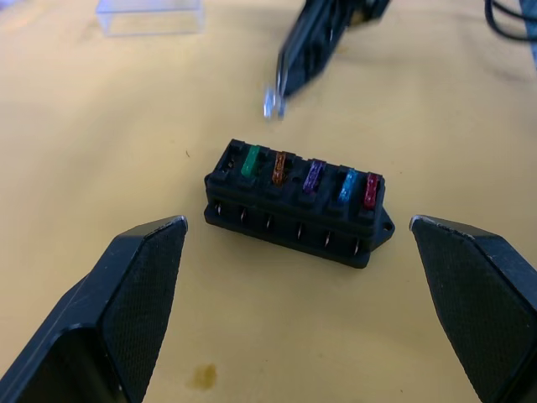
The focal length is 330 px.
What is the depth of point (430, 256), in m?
0.092
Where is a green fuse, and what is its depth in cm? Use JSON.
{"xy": [248, 168], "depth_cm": 17.1}
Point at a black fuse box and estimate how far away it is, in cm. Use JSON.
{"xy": [315, 207], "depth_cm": 16.2}
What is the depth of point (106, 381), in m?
0.063
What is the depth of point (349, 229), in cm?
16.0
